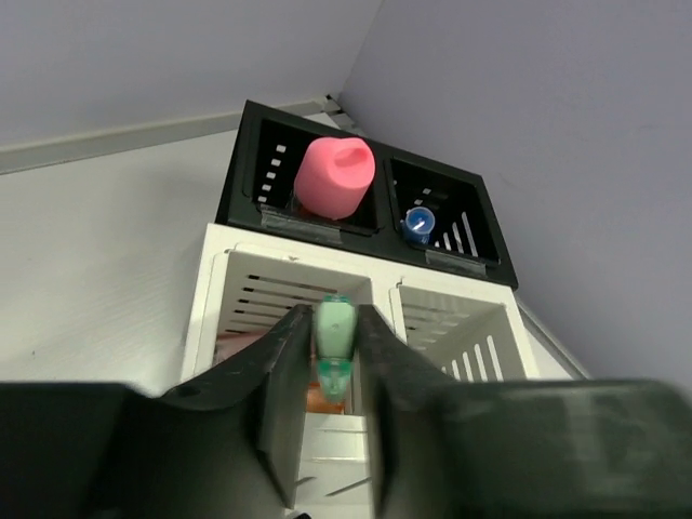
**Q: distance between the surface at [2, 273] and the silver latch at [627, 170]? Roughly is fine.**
No silver latch visible.

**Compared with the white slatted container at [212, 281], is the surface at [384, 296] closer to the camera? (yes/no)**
No.

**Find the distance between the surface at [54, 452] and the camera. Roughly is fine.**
3 centimeters.

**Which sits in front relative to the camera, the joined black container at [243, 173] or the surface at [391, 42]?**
The joined black container at [243, 173].

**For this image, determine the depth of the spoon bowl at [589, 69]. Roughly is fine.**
Spoon bowl not visible.

